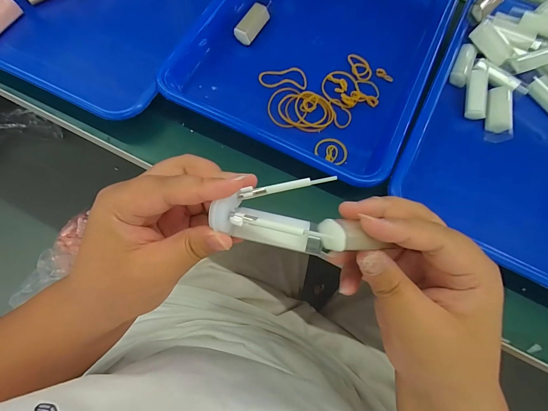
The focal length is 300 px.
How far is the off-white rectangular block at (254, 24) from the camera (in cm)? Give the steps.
Opposite edges: (265, 6), (238, 41)
True size ≈ 5.1 cm
Apparent size = √((265 − 238)² + (41 − 6)²) = 44 px
Depth = focal length × true size ÷ apparent size = 300 × 5.1 ÷ 44 = 34.8 cm
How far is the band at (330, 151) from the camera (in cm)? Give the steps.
Opposite edges: (317, 143), (347, 158)
True size ≈ 3.4 cm
Apparent size = √((347 − 317)² + (158 − 143)²) = 34 px
Depth = focal length × true size ÷ apparent size = 300 × 3.4 ÷ 34 = 30.0 cm
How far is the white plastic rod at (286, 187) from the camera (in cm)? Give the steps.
Opposite edges: (237, 195), (337, 179)
True size ≈ 6.6 cm
Apparent size = √((337 − 237)² + (195 − 179)²) = 101 px
Depth = focal length × true size ÷ apparent size = 300 × 6.6 ÷ 101 = 19.6 cm
